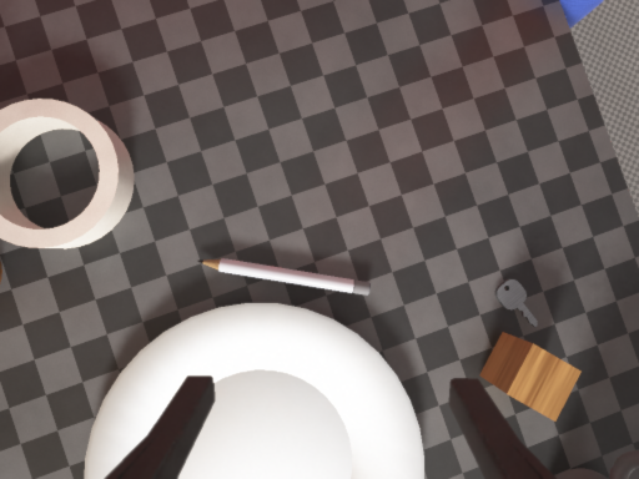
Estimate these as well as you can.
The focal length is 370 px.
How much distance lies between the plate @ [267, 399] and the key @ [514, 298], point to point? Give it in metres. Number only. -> 0.200
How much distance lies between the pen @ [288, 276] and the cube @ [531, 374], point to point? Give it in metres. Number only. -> 0.175
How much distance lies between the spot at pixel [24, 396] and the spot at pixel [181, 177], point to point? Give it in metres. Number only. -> 0.191
